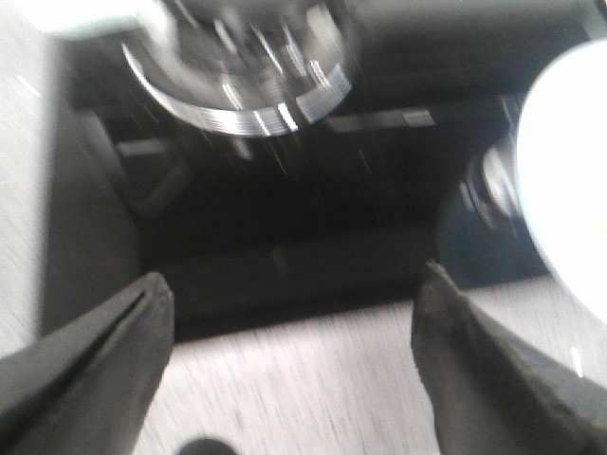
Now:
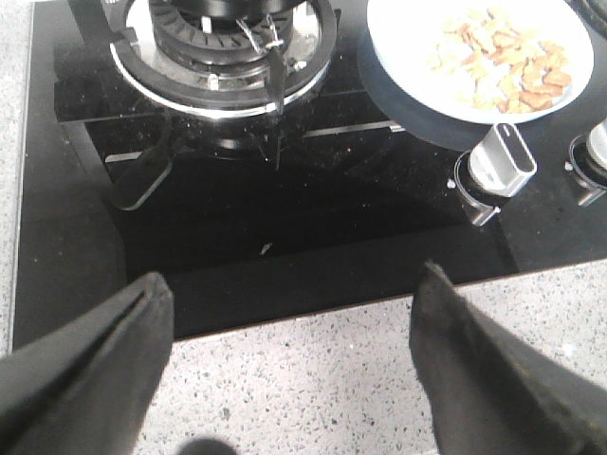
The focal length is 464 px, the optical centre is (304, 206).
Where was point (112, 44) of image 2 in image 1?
[125, 44]
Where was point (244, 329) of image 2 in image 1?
[254, 332]
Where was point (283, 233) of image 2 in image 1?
[293, 235]
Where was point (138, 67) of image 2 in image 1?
[151, 68]
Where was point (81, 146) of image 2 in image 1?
[95, 147]
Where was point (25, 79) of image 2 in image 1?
[40, 79]
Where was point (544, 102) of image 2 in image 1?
hidden
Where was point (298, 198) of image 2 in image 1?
[308, 200]
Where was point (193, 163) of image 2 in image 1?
[205, 164]
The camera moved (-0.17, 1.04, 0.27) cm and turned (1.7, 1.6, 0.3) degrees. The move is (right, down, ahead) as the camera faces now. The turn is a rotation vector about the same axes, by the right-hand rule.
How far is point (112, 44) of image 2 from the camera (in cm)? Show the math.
Match in image 1: (125, 44)
Lens distortion: small
With the camera's turn undone = (125, 44) rotated by (-1.7, -1.6, -0.3) degrees = (111, 59)
Parallax in y = 59 - 44 = 15 px
Pixels from centre = 59 - 206 = -147 px
Depth = (focal length × move down - pixels from centre × move ahead) / parallax = (464 × 1.04 - (-147) × 0.27) / 15 = (482.56 - (-39.69)) / 15 = 522.25 / 15 = 34.8 cm
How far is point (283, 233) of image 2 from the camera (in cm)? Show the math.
Match in image 1: (293, 235)
Lens distortion: small
With the camera's turn undone = (293, 235) rotated by (-1.7, -1.6, -0.3) degrees = (280, 249)
Parallax in y = 249 - 233 = 16 px
Pixels from centre = 249 - 206 = 43 px
Depth = (focal length × move down - pixels from centre × move ahead) / parallax = (464 × 1.04 - 43 × 0.27) / 16 = (482.56 - 11.61) / 16 = 470.95 / 16 = 29.4 cm
